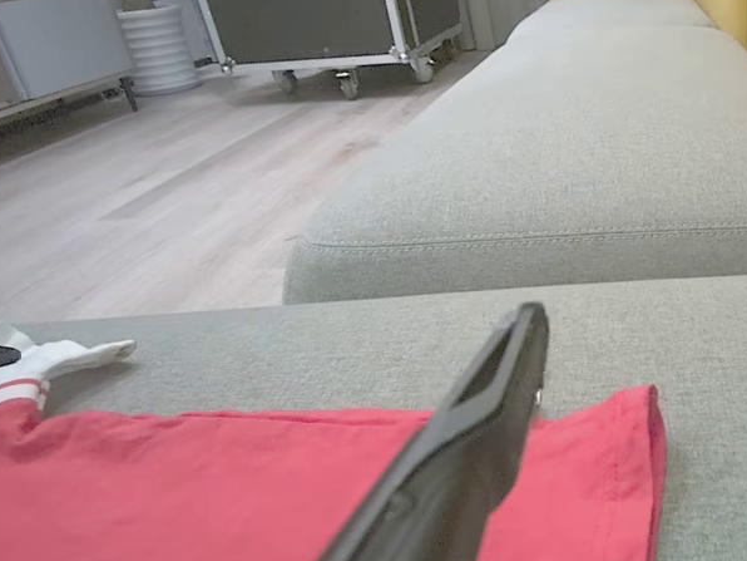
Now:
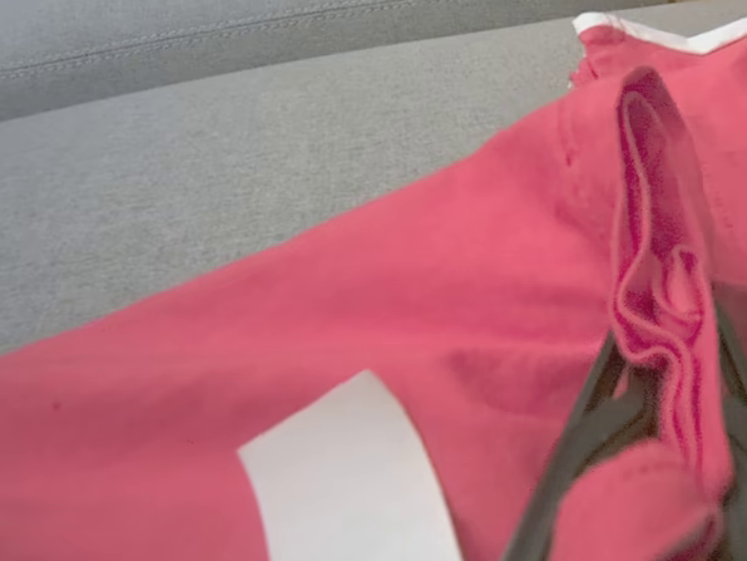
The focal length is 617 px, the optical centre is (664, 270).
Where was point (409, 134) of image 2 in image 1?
[729, 386]
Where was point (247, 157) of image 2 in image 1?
[592, 385]
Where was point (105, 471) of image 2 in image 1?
out of view
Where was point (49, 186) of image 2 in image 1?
[429, 383]
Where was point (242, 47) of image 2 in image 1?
[534, 253]
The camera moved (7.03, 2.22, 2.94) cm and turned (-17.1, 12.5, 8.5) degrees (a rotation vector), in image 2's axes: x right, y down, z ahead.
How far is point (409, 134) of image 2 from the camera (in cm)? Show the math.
In image 1: (729, 386)
Lens distortion: small
Without the rotation = (729, 386) rotated by (17.1, -12.5, -8.5) degrees = (596, 199)
Shift in x = 596 - 409 = 187 px
Pixels from centre = 596 - 664 = -68 px
Depth = (focal length × move right - pixels from centre × move ahead) / shift = (617 × 7.03 - (-68) × 2.94) / 187 = (4337.51 - (-199.92)) / 187 = 4537.43 / 187 = 24.3 cm
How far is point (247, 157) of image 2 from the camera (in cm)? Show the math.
In image 1: (592, 385)
Lens distortion: small
Without the rotation = (592, 385) rotated by (17.1, -12.5, -8.5) degrees = (456, 220)
Shift in x = 456 - 247 = 209 px
Pixels from centre = 456 - 664 = -208 px
Depth = (focal length × move right - pixels from centre × move ahead) / shift = (617 × 7.03 - (-208) × 2.94) / 209 = (4337.51 - (-611.52)) / 209 = 4949.03 / 209 = 23.7 cm
